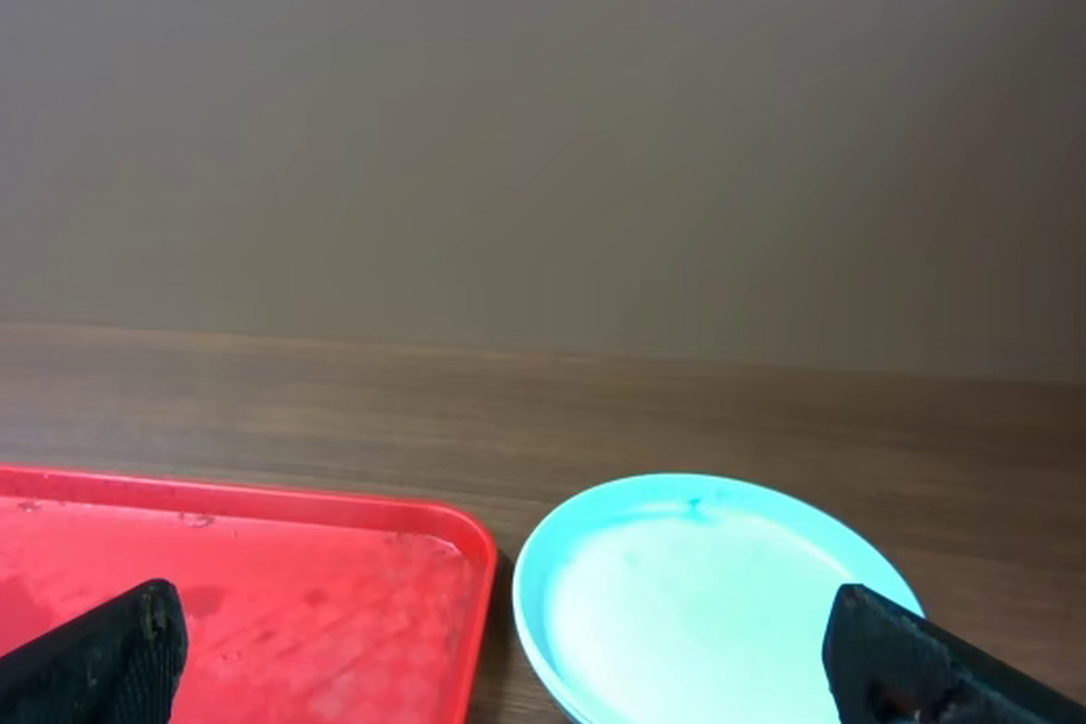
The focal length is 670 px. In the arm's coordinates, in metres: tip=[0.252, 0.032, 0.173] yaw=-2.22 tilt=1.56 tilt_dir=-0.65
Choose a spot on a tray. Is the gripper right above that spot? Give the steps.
Tray: at (334, 584)
Going straight down, the gripper lands: below the image
Offset right in the image ~ -0.090 m
Offset up in the image ~ 0.200 m
Image right, in the arm's axes = (cos(yaw), sin(yaw)) = (cos(-2.22), sin(-2.22)) = (-0.605, -0.797)
Image up, in the arm's axes = (-sin(yaw), cos(yaw)) = (0.797, -0.605)
Move = offset right * image right + offset up * image up = -0.090 * (-0.605, -0.797) + 0.200 * (0.797, -0.605) = (0.214, -0.049) m
New position = tip + move = (0.252, 0.032) + (0.214, -0.049) = (0.466, -0.017) m
Length of the move = sqrt(0.214**2 + (-0.049)**2) = 0.220 m
Lined up (within 0.02 m)? 0.220 >= 0.02, so no
